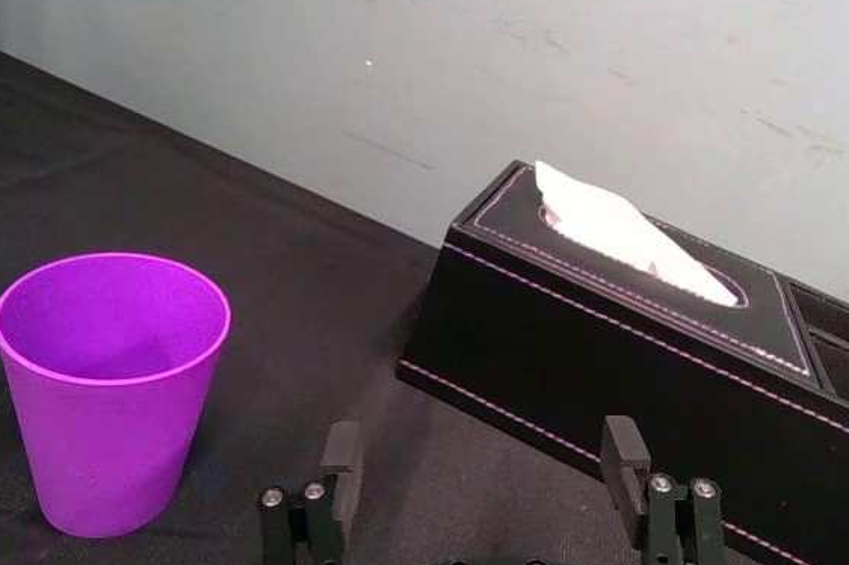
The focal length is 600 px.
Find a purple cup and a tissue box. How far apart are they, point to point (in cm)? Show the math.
Purple cup: at (111, 337), depth: about 21.3 cm
Tissue box: at (781, 396), depth: about 24.6 cm
Gap across the image: about 26.3 cm
Depth gap = 24.6 - 21.3 = 3.3 cm
Straight-line distance = sqrt(gap across the image^2 + depth gap^2) = sqrt(26.3^2 + 3.3^2) = 26.5 cm
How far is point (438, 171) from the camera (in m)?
0.70
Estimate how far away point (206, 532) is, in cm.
21.4
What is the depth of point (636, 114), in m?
0.60
